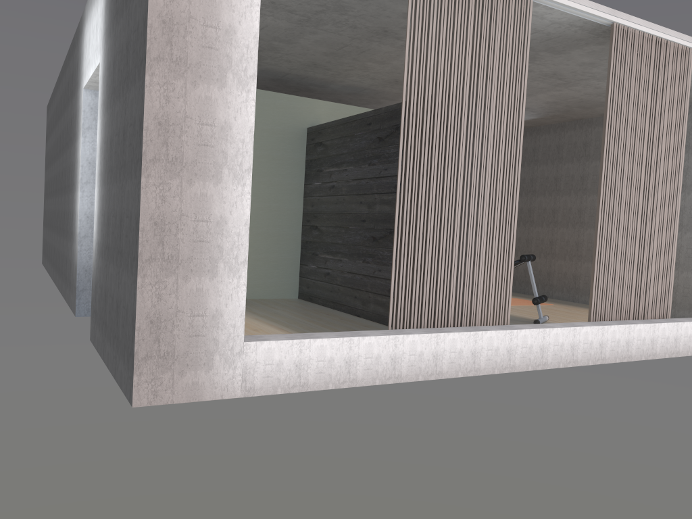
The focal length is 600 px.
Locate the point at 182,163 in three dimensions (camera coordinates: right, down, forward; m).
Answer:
(-0.83, -0.49, 3.07)

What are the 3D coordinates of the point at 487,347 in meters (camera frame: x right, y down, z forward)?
(0.99, 0.62, 4.20)

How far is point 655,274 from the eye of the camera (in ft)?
17.8

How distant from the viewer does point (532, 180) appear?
987cm

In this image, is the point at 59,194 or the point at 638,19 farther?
the point at 59,194

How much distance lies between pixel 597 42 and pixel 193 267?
4.43 meters

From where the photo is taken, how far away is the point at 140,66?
10.0 feet

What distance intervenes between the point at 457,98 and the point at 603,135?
1596 mm

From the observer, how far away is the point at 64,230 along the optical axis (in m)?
6.87

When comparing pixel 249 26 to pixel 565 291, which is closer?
pixel 249 26

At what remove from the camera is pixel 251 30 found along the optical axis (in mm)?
3190

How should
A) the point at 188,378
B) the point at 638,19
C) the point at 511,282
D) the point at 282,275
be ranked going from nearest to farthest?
the point at 188,378, the point at 511,282, the point at 638,19, the point at 282,275

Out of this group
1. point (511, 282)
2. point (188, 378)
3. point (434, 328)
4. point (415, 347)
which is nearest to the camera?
point (188, 378)

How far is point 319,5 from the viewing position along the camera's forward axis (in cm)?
502

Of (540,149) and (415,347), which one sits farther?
(540,149)

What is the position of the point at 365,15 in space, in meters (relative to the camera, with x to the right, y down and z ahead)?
(0.17, -2.11, 5.19)

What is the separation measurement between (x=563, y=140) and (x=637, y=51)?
4.35 m

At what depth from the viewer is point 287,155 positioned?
24.2ft

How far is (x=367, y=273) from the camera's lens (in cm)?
615

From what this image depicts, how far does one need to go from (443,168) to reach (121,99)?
2.14 metres

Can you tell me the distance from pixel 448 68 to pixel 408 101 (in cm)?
42

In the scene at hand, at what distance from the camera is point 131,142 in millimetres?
3239

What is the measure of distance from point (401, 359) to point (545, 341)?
130cm
